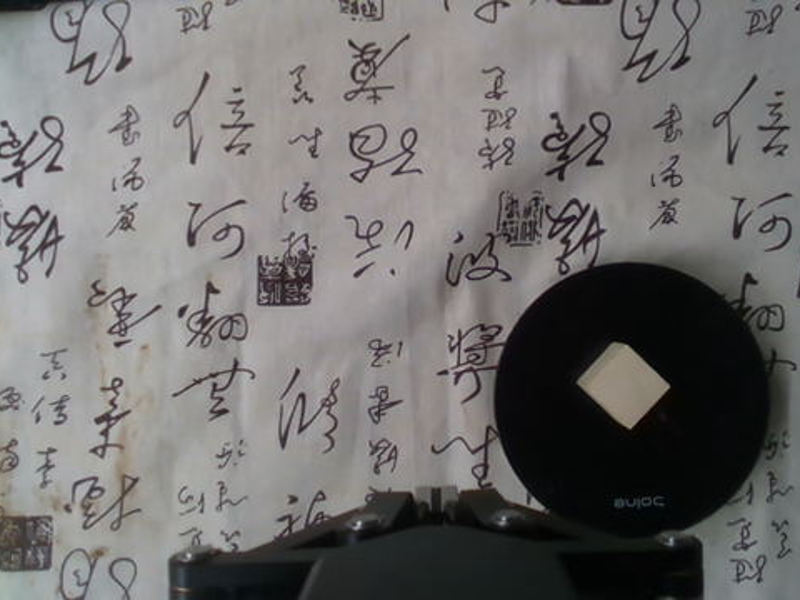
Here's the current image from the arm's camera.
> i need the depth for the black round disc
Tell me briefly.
About 41.0 cm from the camera.
